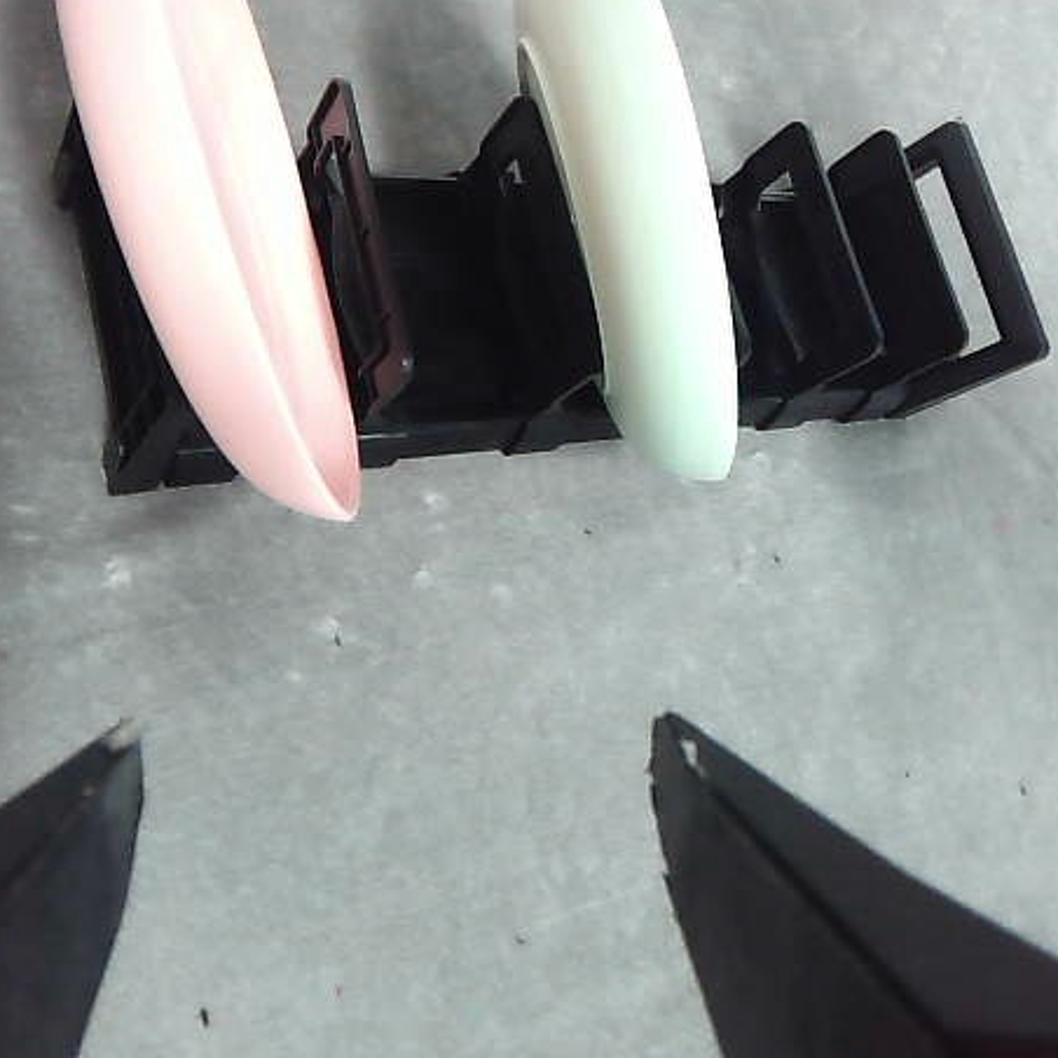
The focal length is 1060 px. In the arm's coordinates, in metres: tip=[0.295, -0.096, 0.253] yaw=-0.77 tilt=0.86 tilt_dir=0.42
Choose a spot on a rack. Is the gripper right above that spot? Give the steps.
Rack: at (452, 333)
Going straight down, the gripper lands at: (99, 895)
Gap right in the image ≈ 0.109 m
Gap up in the image ≈ 0.208 m
Image right, in the arm's axes = (cos(yaw), sin(yaw)) = (cos(-0.77), sin(-0.77)) = (0.718, -0.696)
Image up, in the arm's axes = (-sin(yaw), cos(yaw)) = (0.696, 0.718)
Move = gap right · image right + gap up · image up = 0.109 · (0.718, -0.696) + 0.208 · (0.696, 0.718) = (0.223, 0.073) m
Target = tip + move = (0.295, -0.096) + (0.223, 0.073) = (0.518, -0.023) m
Length of the move = √(0.223² + 0.073²) = 0.235 m
Lined up (within 0.02 m)? 0.235 ≥ 0.02, so no
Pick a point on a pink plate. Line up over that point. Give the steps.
Pink plate: at (207, 216)
Going straight down, the gripper lands at: (99, 895)
Gap right in the image ≈ -0.018 m, after correcting for the viewing angle (in raw pixels, the point is right of the landing spot)
Gap up in the image ≈ 0.118 m
Image right, in the arm's axes = (cos(yaw), sin(yaw)) = (cos(-0.77), sin(-0.77)) = (0.718, -0.696)
Image up, in the arm's axes = (-sin(yaw), cos(yaw)) = (0.696, 0.718)
Move = gap right · image right + gap up · image up = -0.018 · (0.718, -0.696) + 0.118 · (0.696, 0.718) = (0.069, 0.097) m
Target = tip + move = (0.295, -0.096) + (0.069, 0.097) = (0.364, 0.001) m
Length of the move = √(0.069² + 0.097²) = 0.119 m
Lined up before moving (within 0.02 m)? 0.119 ≥ 0.02, so no
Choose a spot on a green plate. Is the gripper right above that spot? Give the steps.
Green plate: at (628, 193)
Going straight down, the gripper lands at: (99, 895)
Gap right in the image ≈ 0.097 m
Gap up in the image ≈ 0.170 m
Image right, in the arm's axes = (cos(yaw), sin(yaw)) = (cos(-0.77), sin(-0.77)) = (0.718, -0.696)
Image up, in the arm's axes = (-sin(yaw), cos(yaw)) = (0.696, 0.718)
Move = gap right · image right + gap up · image up = 0.097 · (0.718, -0.696) + 0.170 · (0.696, 0.718) = (0.188, 0.055) m
Target = tip + move = (0.295, -0.096) + (0.188, 0.055) = (0.483, -0.041) m
Length of the move = √(0.188² + 0.055²) = 0.196 m
Lined up (within 0.02 m)? 0.196 ≥ 0.02, so no
